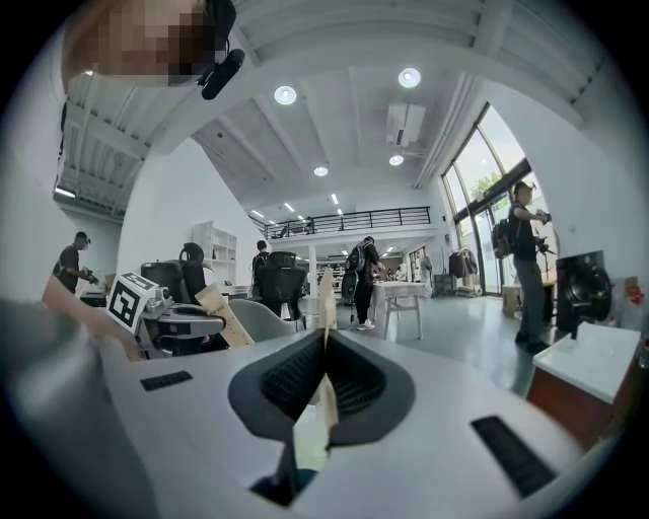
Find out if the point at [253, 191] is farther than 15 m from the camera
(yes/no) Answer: no
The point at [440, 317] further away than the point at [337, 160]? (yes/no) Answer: no
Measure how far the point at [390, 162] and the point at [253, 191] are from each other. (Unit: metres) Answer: 6.30 m
